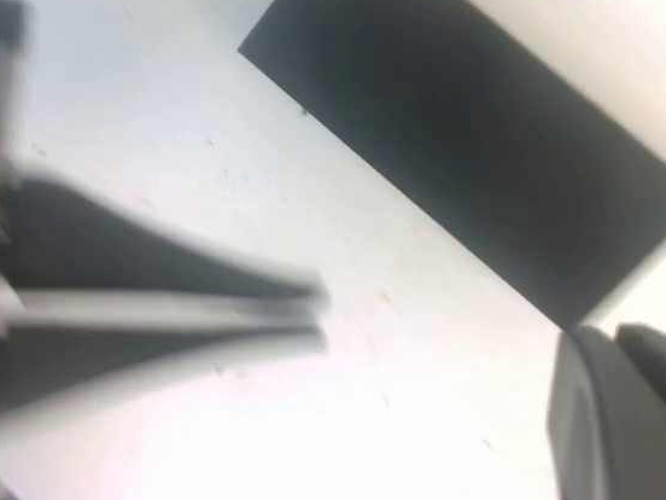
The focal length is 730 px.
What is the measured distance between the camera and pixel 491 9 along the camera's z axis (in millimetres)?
317

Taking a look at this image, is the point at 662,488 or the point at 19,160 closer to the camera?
the point at 662,488

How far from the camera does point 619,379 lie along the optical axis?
0.319 ft

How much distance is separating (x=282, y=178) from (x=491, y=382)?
0.443 ft

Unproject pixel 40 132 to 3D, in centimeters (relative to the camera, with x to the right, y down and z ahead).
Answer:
(-15.1, -6.1, 38.0)

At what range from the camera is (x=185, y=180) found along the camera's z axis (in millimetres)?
362

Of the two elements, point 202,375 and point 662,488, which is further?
point 202,375

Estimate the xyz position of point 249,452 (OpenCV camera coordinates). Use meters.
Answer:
(-0.041, 0.099, 0.359)

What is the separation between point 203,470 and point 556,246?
0.202 meters

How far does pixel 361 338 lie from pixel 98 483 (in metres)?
0.159

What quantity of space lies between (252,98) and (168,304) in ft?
0.650

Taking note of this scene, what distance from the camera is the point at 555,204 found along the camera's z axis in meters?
0.294

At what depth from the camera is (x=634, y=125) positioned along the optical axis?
0.990ft

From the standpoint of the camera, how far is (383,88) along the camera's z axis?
30.9 cm

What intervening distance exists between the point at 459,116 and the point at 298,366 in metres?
0.139

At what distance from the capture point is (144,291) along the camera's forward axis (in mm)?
170

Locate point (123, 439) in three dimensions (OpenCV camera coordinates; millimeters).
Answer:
(-106, 96, 374)

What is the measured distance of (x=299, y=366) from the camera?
0.351m

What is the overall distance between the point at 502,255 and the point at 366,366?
0.283ft

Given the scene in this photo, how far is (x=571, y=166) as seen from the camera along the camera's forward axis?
11.54 inches
